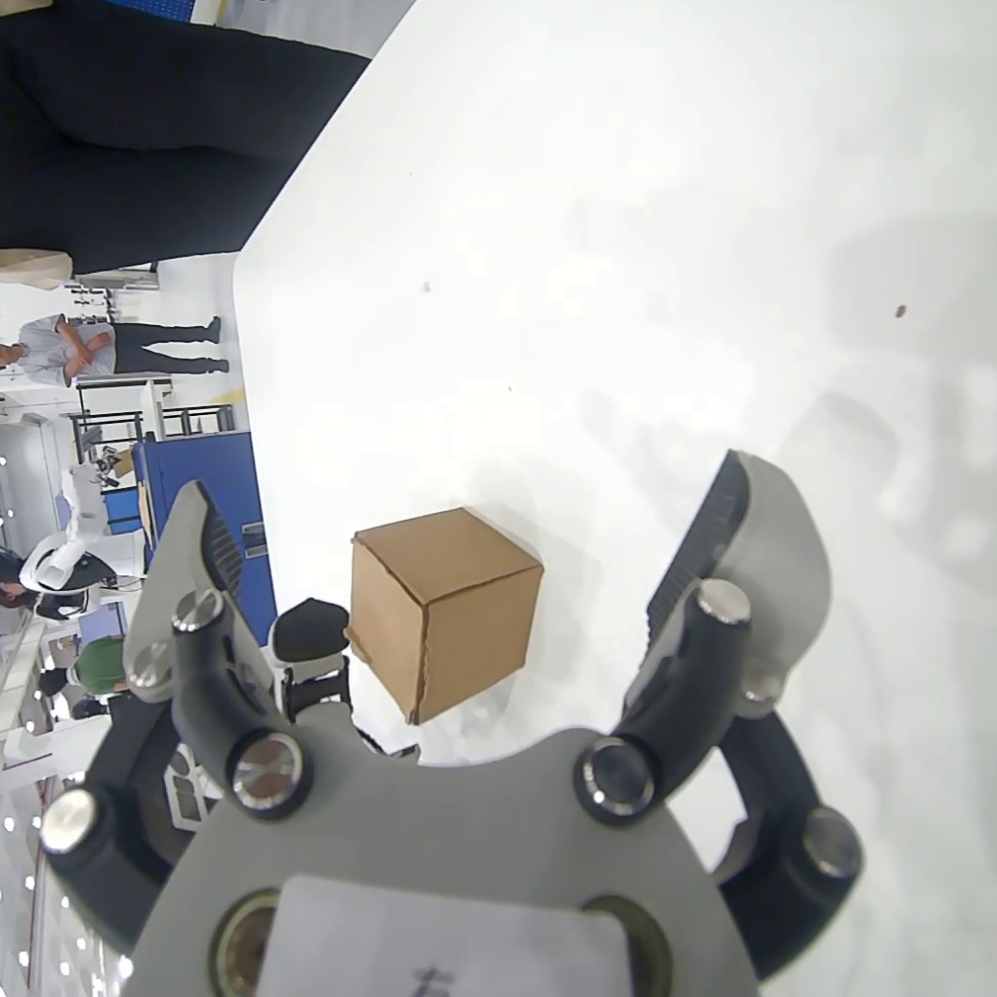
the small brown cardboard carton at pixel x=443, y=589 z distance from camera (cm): 23.4
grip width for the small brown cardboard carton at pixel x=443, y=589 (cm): 11.7
